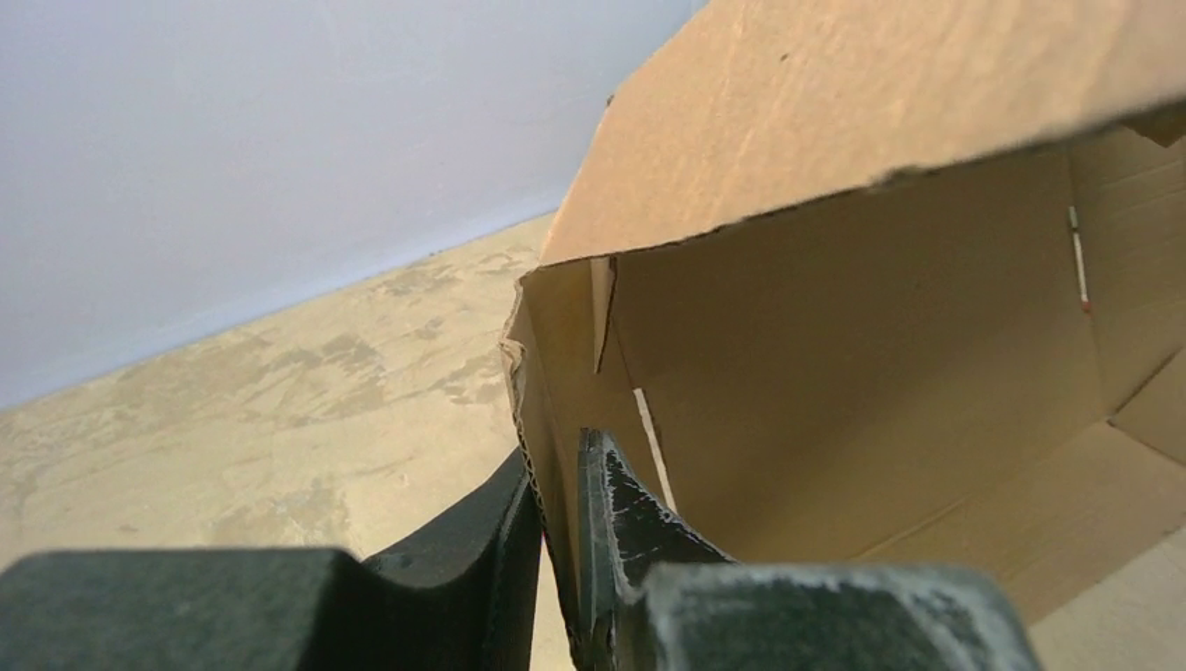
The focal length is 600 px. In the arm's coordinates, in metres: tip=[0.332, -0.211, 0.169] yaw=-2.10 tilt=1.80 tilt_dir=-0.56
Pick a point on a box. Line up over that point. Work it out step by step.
Box: pixel (862, 259)
Where the gripper would land: below the image
Error right in the image ≈ 0.106 m
Error up in the image ≈ 0.097 m
Image right, in the arm's axes = (cos(yaw), sin(yaw)) = (cos(-2.10), sin(-2.10)) = (-0.505, -0.863)
Image up, in the arm's axes = (-sin(yaw), cos(yaw)) = (0.863, -0.505)
Move = error right · image right + error up · image up = 0.106 · (-0.505, -0.863) + 0.097 · (0.863, -0.505) = (0.030, -0.140) m
New position = tip + move = (0.332, -0.211) + (0.030, -0.140) = (0.362, -0.351) m
Length of the move = √(0.030² + (-0.140)²) = 0.143 m
Lined up to begin with (within 0.02 m)? 0.143 ≥ 0.02, so no
